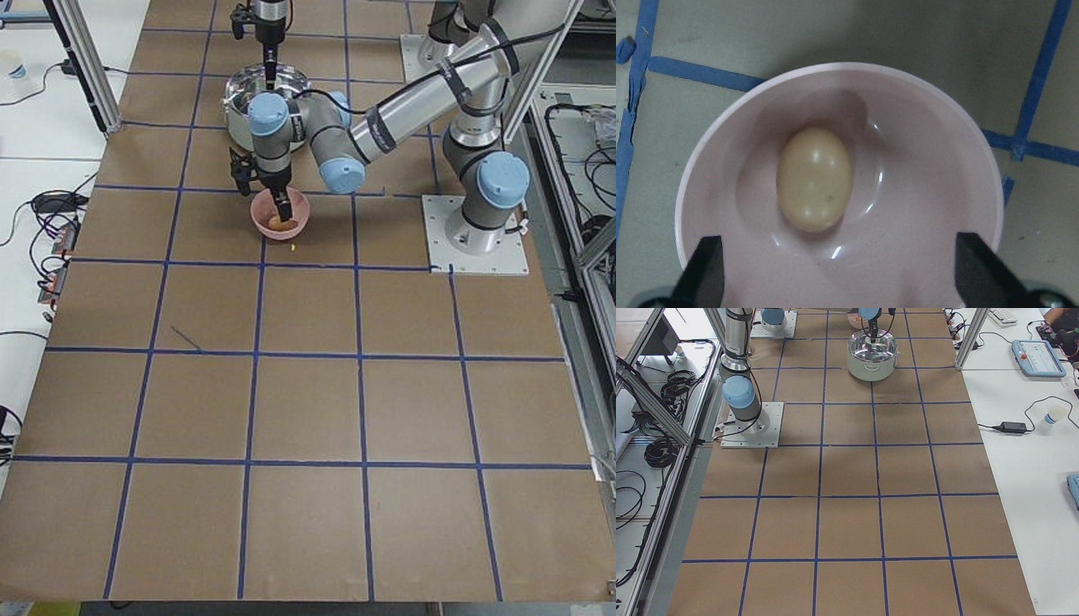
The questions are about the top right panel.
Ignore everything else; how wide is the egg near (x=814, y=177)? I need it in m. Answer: 0.039 m
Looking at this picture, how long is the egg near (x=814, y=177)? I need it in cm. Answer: 5.5 cm
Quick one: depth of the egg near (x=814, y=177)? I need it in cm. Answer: 20.1 cm
